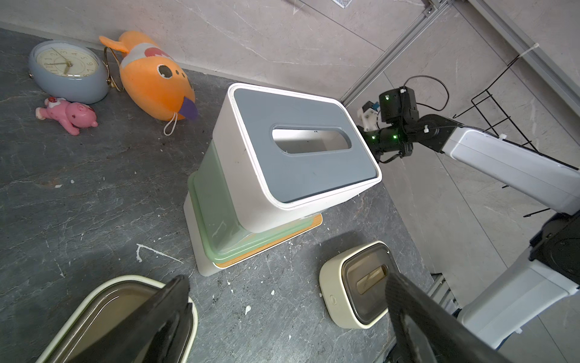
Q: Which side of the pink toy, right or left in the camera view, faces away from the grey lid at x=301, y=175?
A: left
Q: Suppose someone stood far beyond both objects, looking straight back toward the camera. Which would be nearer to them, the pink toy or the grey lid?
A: the pink toy
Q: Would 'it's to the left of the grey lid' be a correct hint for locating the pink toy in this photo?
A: yes
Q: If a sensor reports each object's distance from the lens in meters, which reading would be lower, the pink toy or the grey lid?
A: the grey lid
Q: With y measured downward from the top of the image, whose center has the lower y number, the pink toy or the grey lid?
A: the pink toy
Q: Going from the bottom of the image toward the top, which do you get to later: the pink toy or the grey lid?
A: the pink toy
